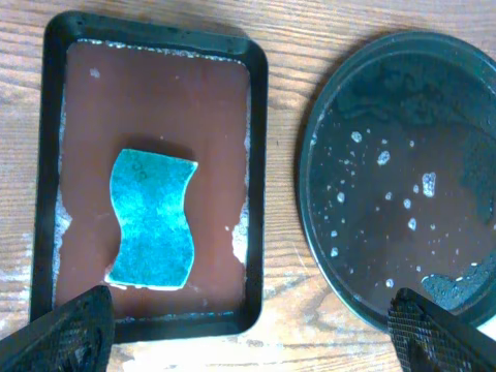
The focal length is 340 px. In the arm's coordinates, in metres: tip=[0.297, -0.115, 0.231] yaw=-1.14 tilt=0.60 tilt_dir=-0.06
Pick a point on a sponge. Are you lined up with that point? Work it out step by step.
Sponge: at (152, 233)
Where the gripper would land if lowered straight down: (177, 238)
Error right in the image ≈ -0.021 m
Error up in the image ≈ 0.005 m
Image right, in the arm's axes = (cos(yaw), sin(yaw)) = (cos(-1.14), sin(-1.14)) = (0.418, -0.909)
Image up, in the arm's axes = (-sin(yaw), cos(yaw)) = (0.909, 0.418)
Move = error right × image right + error up × image up = -0.021 × (0.418, -0.909) + 0.005 × (0.909, 0.418) = (-0.004, 0.021) m
Goal = tip + move = (0.297, -0.115) + (-0.004, 0.021) = (0.293, -0.094) m
Length of the move = √((-0.004)² + 0.021²) = 0.021 m
Lined up (within 0.02 m)? 0.021 ≥ 0.02, so no
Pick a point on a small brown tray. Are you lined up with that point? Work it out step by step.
Small brown tray: at (84, 123)
Where the gripper would land if lowered straight down: (177, 238)
Error right in the image ≈ -0.082 m
Error up in the image ≈ 0.102 m
Image right, in the arm's axes = (cos(yaw), sin(yaw)) = (cos(-1.14), sin(-1.14)) = (0.418, -0.909)
Image up, in the arm's axes = (-sin(yaw), cos(yaw)) = (0.909, 0.418)
Move = error right × image right + error up × image up = -0.082 × (0.418, -0.909) + 0.102 × (0.909, 0.418) = (0.058, 0.117) m
Goal = tip + move = (0.297, -0.115) + (0.058, 0.117) = (0.355, 0.002) m
Length of the move = √(0.058² + 0.117²) = 0.131 m
Lined up (within 0.02 m)? 0.131 ≥ 0.02, so no
